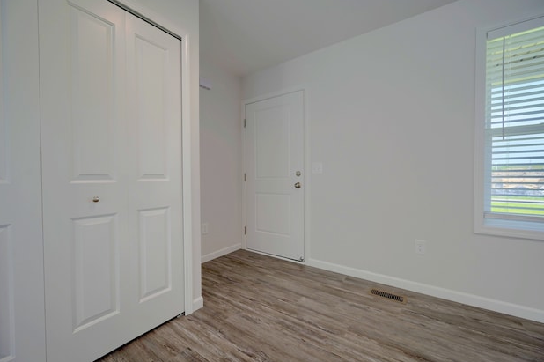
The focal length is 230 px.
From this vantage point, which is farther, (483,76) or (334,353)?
(483,76)

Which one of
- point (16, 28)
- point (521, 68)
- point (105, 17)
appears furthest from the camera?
point (521, 68)

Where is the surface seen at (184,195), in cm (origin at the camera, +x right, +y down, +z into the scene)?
(-67, 11, 177)

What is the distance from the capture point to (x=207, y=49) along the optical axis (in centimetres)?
262

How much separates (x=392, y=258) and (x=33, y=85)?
9.39 feet

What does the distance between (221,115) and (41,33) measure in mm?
2025

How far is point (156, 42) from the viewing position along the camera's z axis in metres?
1.58

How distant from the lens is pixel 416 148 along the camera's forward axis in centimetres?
215

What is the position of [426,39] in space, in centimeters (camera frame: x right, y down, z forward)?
(137, -126, 208)

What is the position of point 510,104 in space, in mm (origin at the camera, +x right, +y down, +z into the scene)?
(1836, -591, 1811)

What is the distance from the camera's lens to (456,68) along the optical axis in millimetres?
1958

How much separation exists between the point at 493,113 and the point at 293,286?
7.32ft

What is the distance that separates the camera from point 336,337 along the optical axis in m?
1.54

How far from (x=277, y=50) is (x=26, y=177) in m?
2.47

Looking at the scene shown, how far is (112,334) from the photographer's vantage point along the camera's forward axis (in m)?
1.38

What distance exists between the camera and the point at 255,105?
3.20 meters

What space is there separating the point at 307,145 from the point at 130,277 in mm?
2141

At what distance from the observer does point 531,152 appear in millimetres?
1754

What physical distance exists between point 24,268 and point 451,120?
297cm

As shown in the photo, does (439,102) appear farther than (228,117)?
No

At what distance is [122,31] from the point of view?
1406mm

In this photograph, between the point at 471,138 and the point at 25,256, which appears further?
the point at 471,138

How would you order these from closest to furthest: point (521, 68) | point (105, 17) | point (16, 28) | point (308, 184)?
point (16, 28), point (105, 17), point (521, 68), point (308, 184)
